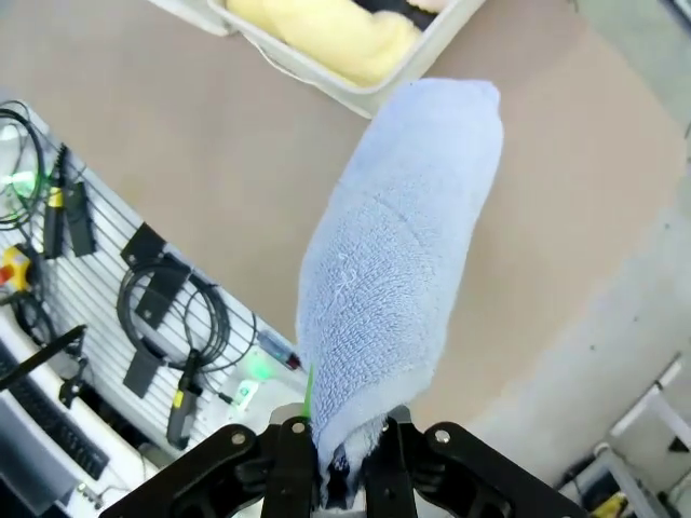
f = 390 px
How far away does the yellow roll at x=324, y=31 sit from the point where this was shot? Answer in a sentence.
The distance from the camera to the yellow roll at x=324, y=31 comes out to 0.333m.
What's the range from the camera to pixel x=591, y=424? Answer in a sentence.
In camera coordinates, pixel x=591, y=424 has a depth of 1.483m.
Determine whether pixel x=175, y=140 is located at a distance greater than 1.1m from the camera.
No
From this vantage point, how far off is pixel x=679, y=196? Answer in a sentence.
The z-distance from the camera to pixel x=679, y=196 is 1.205m.
